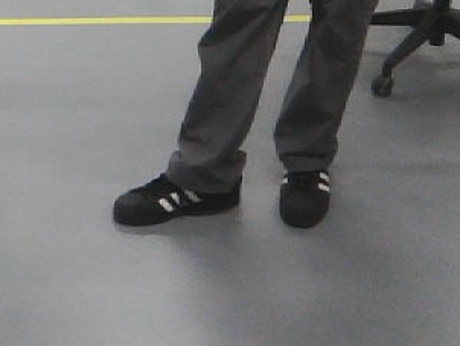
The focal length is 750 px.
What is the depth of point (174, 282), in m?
1.45
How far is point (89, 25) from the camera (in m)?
2.78
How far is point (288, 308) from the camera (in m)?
1.38
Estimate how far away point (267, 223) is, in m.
1.61
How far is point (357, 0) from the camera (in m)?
1.48
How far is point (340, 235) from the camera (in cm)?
155.6
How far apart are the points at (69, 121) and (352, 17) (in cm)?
84.8
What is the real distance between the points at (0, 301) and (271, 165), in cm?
71.5
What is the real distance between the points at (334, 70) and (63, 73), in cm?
95.0
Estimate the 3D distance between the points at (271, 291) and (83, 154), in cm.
64.8
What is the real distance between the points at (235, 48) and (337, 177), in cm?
43.2
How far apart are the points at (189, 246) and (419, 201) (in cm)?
53.8
